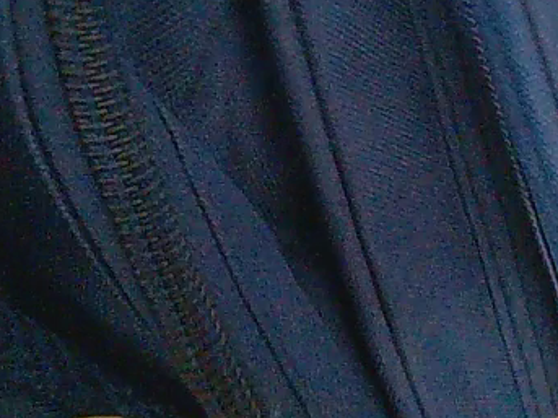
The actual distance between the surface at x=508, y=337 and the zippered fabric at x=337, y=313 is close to 3.6 cm.
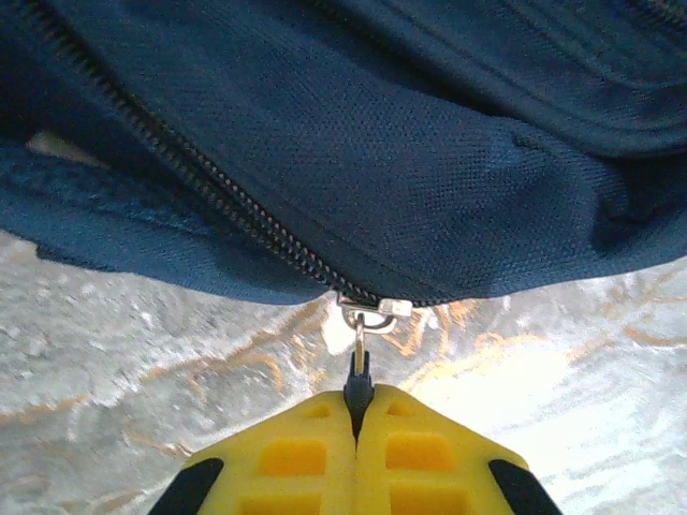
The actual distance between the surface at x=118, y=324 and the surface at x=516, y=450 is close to 14.6 cm.
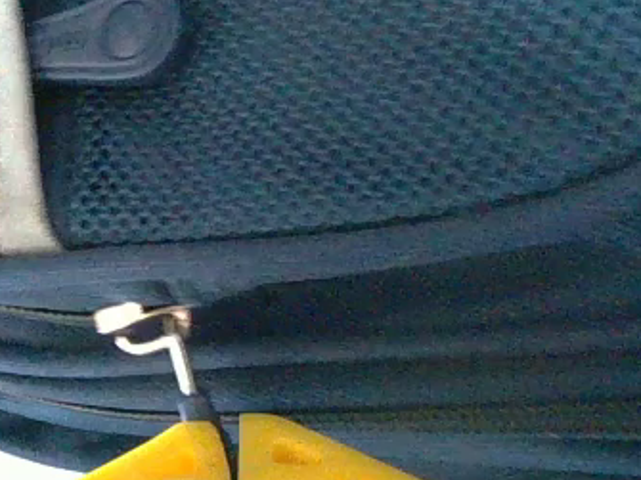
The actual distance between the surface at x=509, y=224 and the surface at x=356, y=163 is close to 1.8 cm.
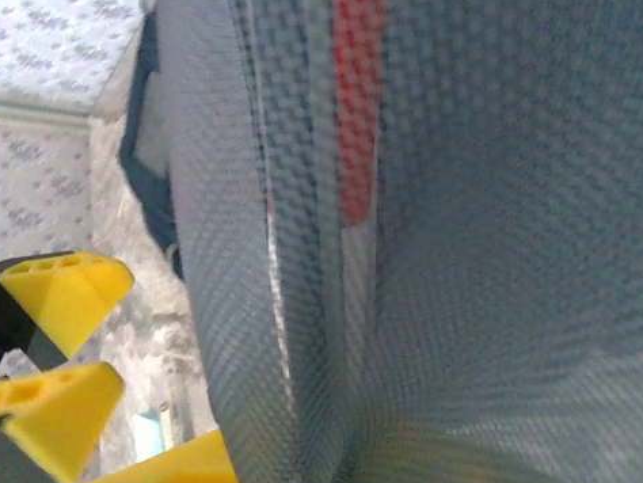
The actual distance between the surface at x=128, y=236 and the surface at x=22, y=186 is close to 29.8 cm.
